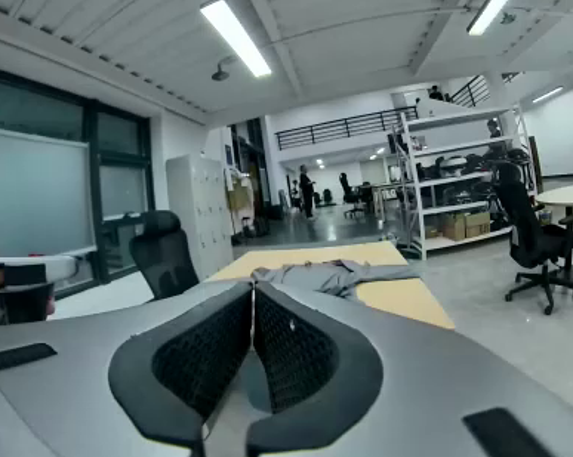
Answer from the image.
Which sits further from the lens, the spot at pixel 216,215 or the spot at pixel 168,229? The spot at pixel 216,215.
What's the spatial distance between the spot at pixel 216,215 and the spot at pixel 173,52, in feet? 7.4 feet.
Range to the spot at pixel 364,55, in feet? 8.0 feet.
I want to know how far the spot at pixel 173,52 is from the camera. [feet] 5.7 feet.
Checking: how far is the spot at pixel 320,33 from my camera right now, in feet? 6.2 feet.
Say whether the spot at pixel 171,243 is located less than 10 feet from the camera that shot this. Yes.
